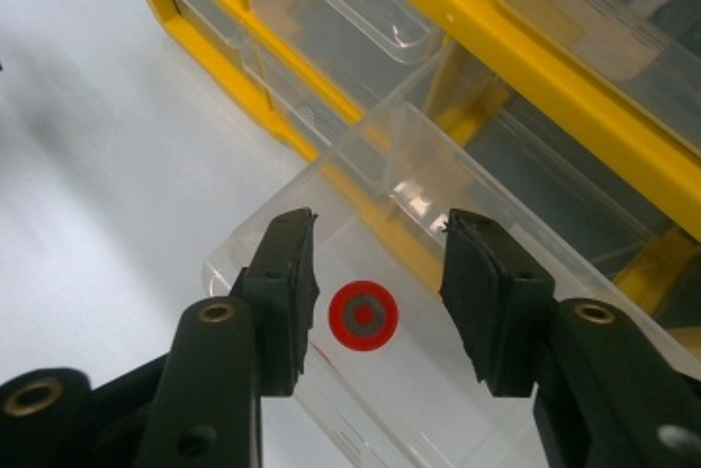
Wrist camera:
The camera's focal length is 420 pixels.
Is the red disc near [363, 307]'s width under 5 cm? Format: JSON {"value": true}
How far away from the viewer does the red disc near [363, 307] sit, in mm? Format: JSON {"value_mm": 178}
